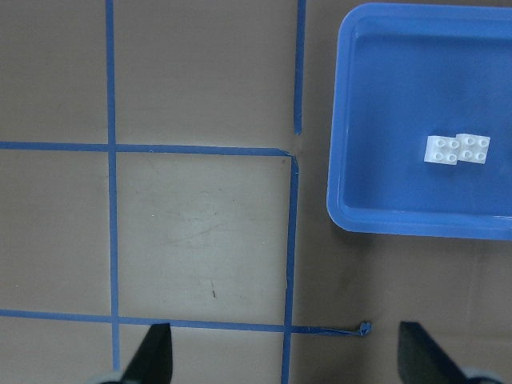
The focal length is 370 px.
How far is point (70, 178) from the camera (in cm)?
50.0
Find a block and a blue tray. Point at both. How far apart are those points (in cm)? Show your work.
Block: pixel (474, 146), depth: about 44.2 cm
Blue tray: pixel (424, 71), depth: about 45.5 cm
Difference across the image: about 10.8 cm
Depth difference = 45.5 - 44.2 = 1.3 cm
Total distance = sqrt(difference across the image^2 + depth difference^2) = sqrt(10.8^2 + 1.3^2) = 10.9 cm
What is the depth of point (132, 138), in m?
0.488
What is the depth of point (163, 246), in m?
0.504
